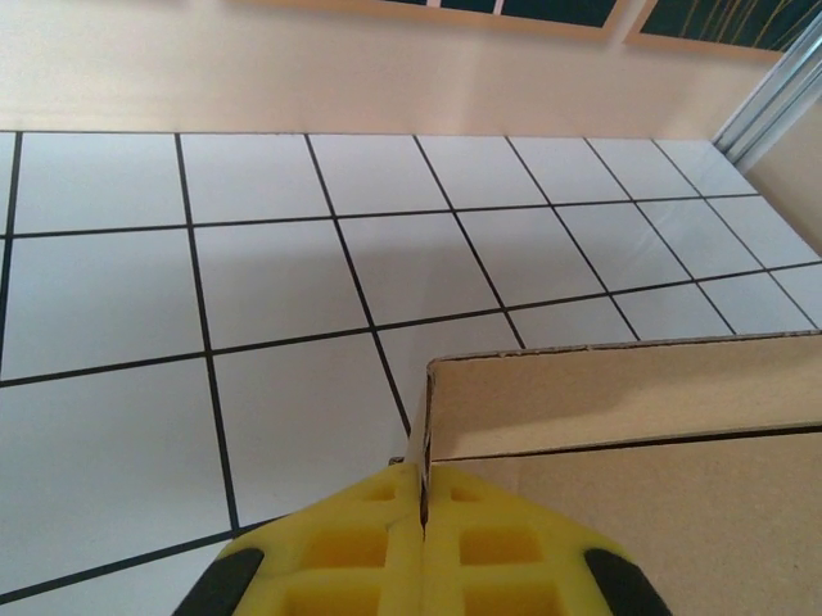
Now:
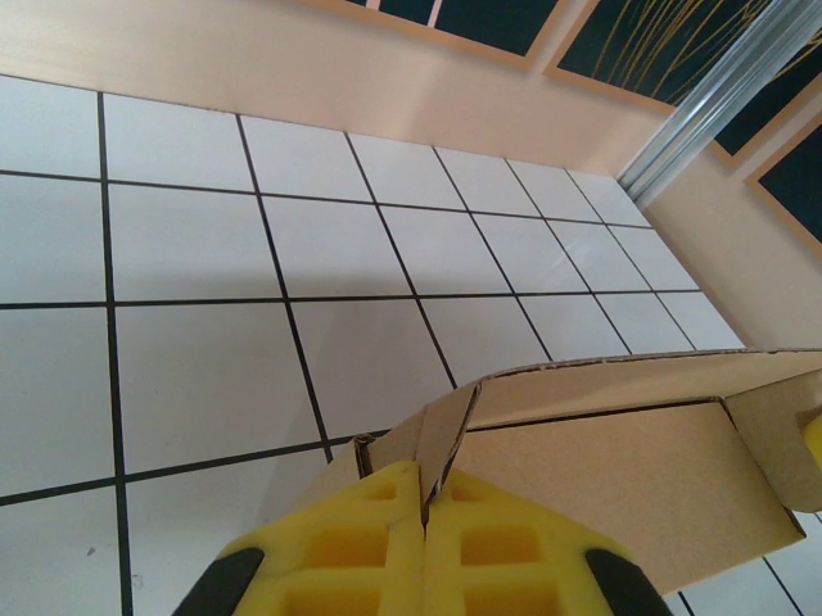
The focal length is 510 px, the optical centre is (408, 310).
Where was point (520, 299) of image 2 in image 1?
[615, 298]
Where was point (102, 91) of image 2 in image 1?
[178, 133]
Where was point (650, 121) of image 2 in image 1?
[752, 73]
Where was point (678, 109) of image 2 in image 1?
[786, 55]
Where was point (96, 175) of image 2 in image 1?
[183, 222]
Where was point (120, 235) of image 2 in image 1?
[209, 278]
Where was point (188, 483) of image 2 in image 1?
hidden
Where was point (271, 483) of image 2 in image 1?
hidden
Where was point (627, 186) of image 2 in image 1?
[725, 149]
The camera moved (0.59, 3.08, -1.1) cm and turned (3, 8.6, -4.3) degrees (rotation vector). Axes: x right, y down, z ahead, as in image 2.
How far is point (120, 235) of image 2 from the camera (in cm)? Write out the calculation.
Same point in image 1: (209, 278)
Lens distortion: small
Corrected for the turn = (209, 278) rotated by (-3, -8.6, 4.3) degrees = (118, 285)
Parallax in y = 285 − 235 = 50 px
Pixels from centre = 285 − 310 = -25 px
Depth = (focal length × move down − pixels from centre × move ahead) ÷ parallax = (510 × 3.08 − (-25) × (-1.1)) ÷ 50 = (1570.8 − 27.5) ÷ 50 = 1543.3 ÷ 50 = 30.9 cm
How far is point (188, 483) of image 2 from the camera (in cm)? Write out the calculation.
Same point in image 1: hidden, so can't triangulate
Depth ≈ 24.0 cm
